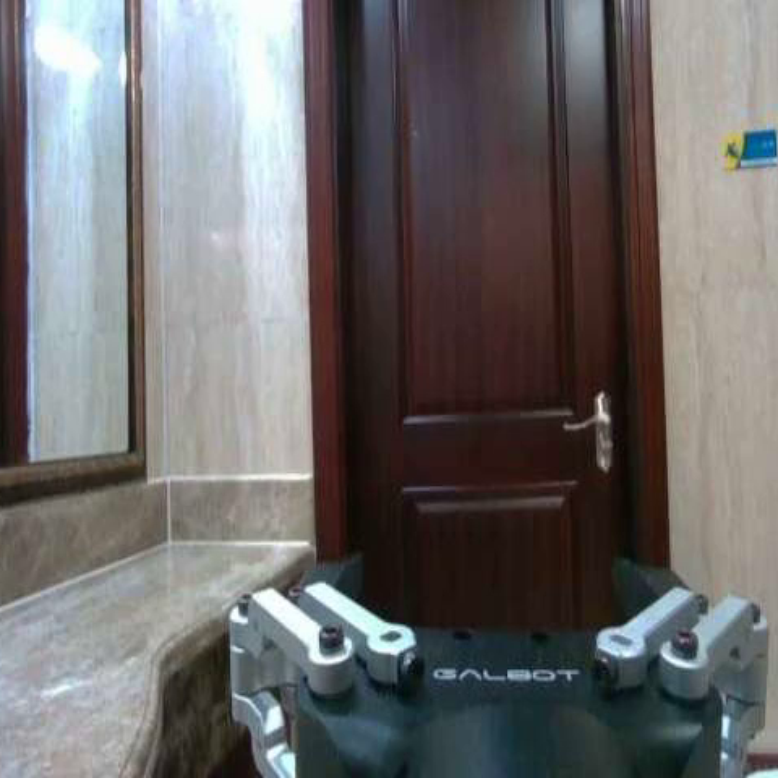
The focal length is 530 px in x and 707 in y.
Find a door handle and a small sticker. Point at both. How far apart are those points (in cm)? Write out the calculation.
Door handle: pixel (602, 420), depth ~ 130.1 cm
Small sticker: pixel (744, 149), depth ~ 122.9 cm
Offset in the image plane ~ 57.3 cm
Depth offset = 130.1 - 122.9 = 7.2 cm
Distance = sqrt(offset in the image plane**2 + depth offset**2) = sqrt(57.3**2 + 7.2**2) = 57.8 cm
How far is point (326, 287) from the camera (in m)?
1.267
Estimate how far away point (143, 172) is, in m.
1.256
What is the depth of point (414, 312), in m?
1.368
